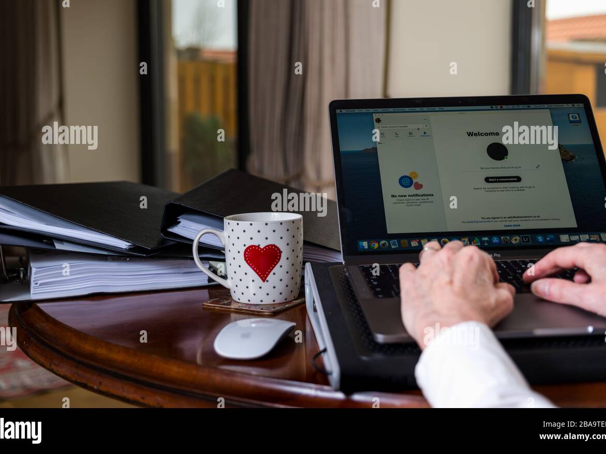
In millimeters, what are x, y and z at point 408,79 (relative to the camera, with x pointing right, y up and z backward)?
(473, 662, -2607)

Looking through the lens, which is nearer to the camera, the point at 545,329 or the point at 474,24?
the point at 545,329

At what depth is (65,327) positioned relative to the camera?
72cm

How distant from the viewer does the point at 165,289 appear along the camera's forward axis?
2.97 feet

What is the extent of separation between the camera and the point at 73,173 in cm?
425

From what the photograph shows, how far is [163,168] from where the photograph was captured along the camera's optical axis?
4200mm

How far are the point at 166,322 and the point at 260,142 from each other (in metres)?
2.49

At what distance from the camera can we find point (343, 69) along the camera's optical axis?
9.13 feet

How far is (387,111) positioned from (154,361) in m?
0.51

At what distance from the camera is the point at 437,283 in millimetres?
591

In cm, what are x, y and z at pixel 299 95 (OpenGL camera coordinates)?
(-2, 68, -299)

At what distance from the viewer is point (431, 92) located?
8.28 ft

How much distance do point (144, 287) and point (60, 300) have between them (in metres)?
0.12

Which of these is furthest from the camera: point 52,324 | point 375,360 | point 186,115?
point 186,115

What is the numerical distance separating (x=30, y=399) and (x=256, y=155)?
5.45 feet

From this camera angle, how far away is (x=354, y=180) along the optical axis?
0.85 meters

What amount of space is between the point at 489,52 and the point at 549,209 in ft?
5.60

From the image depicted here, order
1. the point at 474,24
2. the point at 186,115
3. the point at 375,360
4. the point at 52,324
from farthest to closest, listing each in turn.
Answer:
1. the point at 186,115
2. the point at 474,24
3. the point at 52,324
4. the point at 375,360

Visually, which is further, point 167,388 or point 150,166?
point 150,166

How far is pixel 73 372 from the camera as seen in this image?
0.66 m

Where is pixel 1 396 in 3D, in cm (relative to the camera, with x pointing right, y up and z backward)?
(-111, -63, -214)

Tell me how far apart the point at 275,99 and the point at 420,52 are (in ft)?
2.80

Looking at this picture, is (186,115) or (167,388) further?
(186,115)
